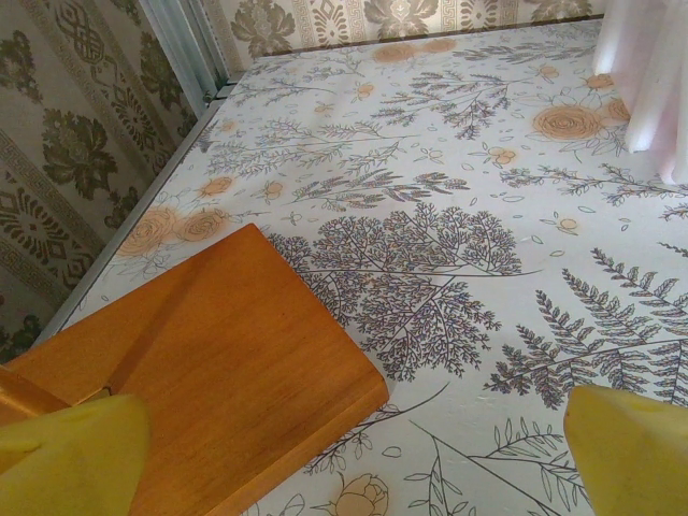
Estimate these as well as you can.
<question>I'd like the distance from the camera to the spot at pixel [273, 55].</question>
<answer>45 cm</answer>
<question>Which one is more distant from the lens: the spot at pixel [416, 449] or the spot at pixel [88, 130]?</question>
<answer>the spot at pixel [88, 130]</answer>
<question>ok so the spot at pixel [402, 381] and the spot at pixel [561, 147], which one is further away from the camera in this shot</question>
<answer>the spot at pixel [561, 147]</answer>
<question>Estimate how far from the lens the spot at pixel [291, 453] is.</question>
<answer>15 cm</answer>
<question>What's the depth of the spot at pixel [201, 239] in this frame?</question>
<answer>26 cm</answer>
